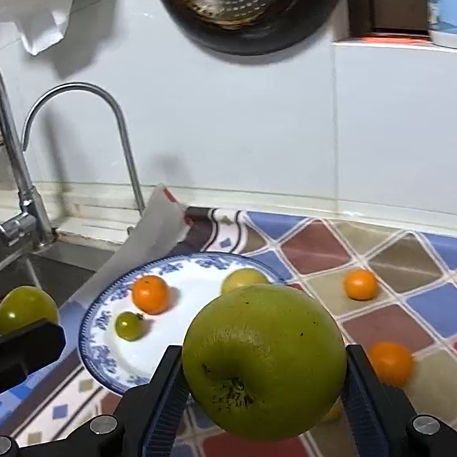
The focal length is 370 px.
The picture puts the plate at (119,364) at a depth of 30.9 cm.
The picture puts the orange at (391,359) at a depth of 26.1 cm.
The picture puts the large green apple at a depth of 9.3 cm.
The estimated width of the large green apple is 4.7 cm.
Measured point to point, the plate at (119,364) and the large green apple at (263,353) are 26.4 cm apart.
